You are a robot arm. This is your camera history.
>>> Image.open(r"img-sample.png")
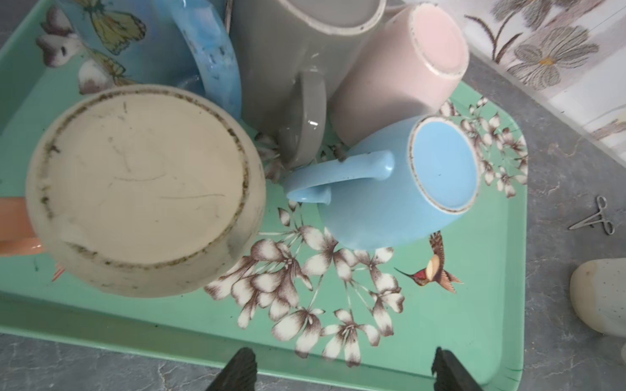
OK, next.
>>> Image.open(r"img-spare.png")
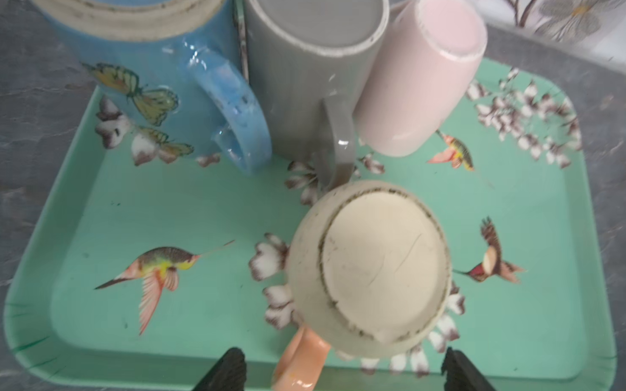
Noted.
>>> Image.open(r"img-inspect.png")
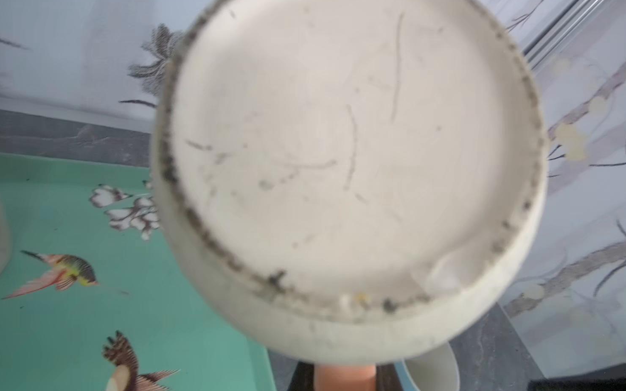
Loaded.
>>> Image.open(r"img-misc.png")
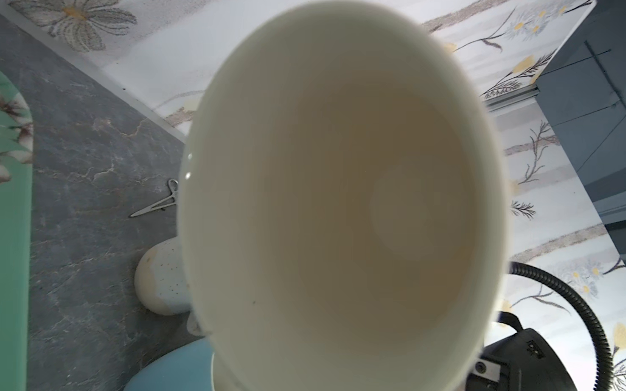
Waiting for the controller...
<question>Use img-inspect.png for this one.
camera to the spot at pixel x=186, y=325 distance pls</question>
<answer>11.3 in</answer>
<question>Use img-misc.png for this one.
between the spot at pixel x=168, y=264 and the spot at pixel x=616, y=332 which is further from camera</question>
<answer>the spot at pixel x=616, y=332</answer>
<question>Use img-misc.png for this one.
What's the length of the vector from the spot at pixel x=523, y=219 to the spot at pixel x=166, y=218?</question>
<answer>35.0 in</answer>
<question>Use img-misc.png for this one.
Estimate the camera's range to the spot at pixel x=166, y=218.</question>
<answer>18.0 in</answer>
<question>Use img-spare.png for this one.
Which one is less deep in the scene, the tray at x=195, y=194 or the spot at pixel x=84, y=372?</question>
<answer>the spot at pixel x=84, y=372</answer>
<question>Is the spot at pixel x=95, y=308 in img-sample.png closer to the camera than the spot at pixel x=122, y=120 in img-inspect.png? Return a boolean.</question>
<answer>true</answer>
